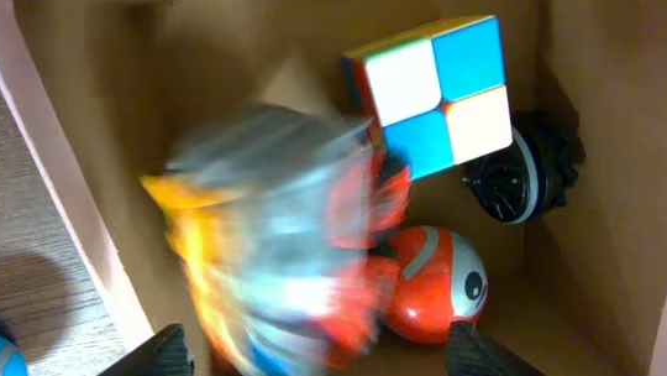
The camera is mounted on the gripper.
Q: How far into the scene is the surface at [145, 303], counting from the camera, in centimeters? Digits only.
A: 12.5
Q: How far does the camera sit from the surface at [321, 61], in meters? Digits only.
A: 0.191
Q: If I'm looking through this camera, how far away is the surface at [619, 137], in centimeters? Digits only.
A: 15.3
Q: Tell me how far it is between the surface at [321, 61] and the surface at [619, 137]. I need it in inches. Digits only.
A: 5.0
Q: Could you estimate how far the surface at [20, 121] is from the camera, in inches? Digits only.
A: 3.6
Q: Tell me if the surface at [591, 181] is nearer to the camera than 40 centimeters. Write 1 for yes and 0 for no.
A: 1
